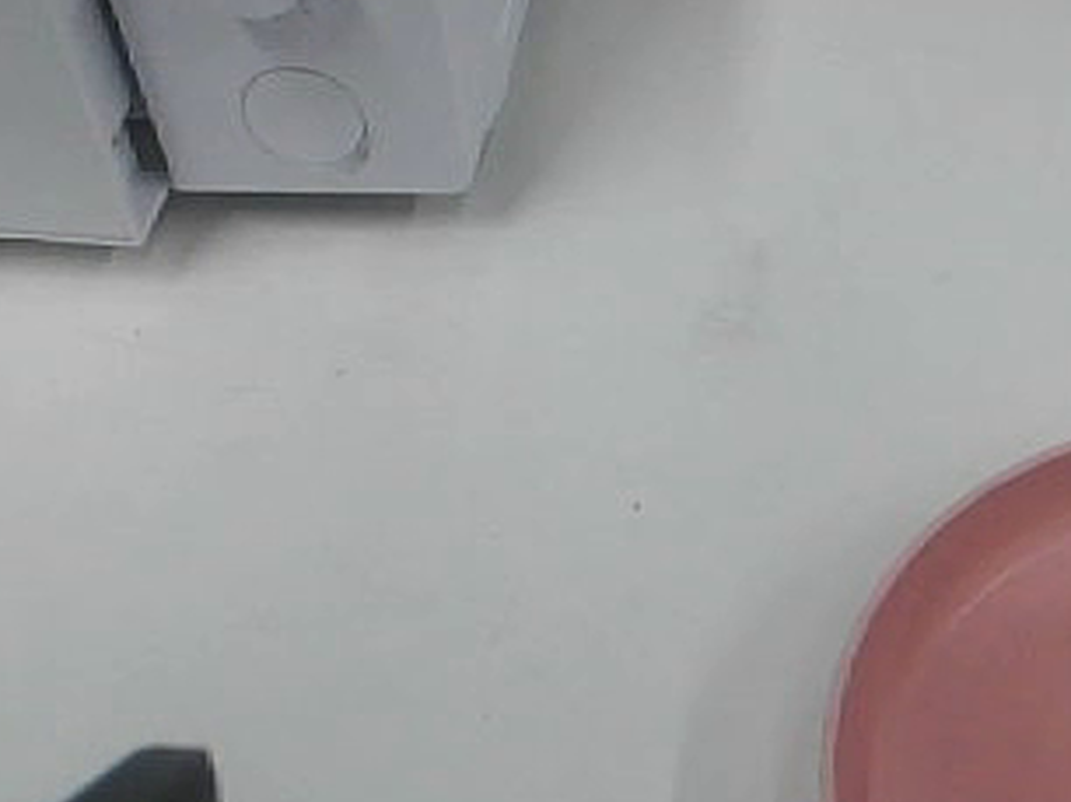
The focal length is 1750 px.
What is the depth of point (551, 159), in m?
0.557
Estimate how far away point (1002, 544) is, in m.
0.434
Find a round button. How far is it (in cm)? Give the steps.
Pixel: (302, 113)
Edge pixels: (246, 115), (362, 115)
Apparent size = 362 − 246 = 116 px
Real size ≈ 3.3 cm
Distance = focal length × real size ÷ apparent size = 1750 × 3.3 ÷ 116 = 49.8 cm
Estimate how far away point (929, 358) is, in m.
0.493
